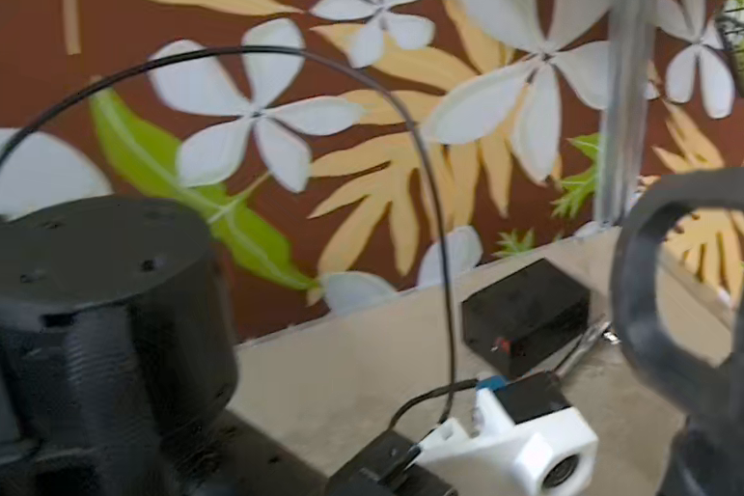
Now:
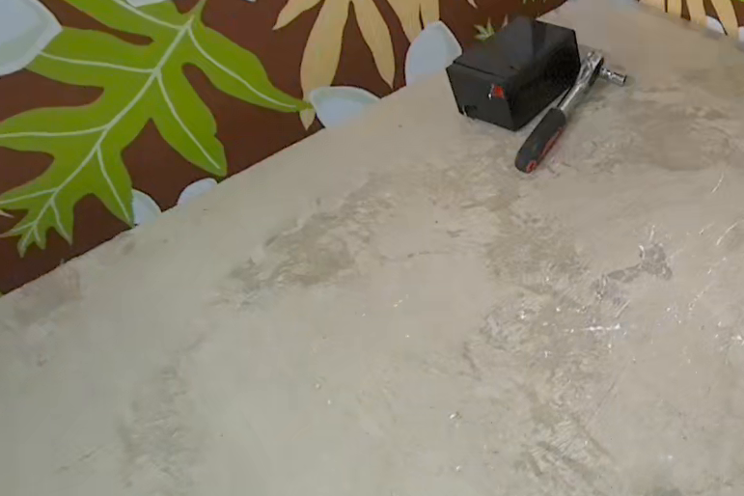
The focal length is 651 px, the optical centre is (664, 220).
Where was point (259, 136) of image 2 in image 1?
[267, 310]
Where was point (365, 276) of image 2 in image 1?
out of view
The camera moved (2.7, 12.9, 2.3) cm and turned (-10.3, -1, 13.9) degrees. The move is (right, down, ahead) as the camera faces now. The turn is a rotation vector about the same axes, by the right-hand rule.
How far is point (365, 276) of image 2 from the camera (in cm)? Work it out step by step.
Same point in image 1: out of view, so can't triangulate
Estimated depth ≈ 46.2 cm
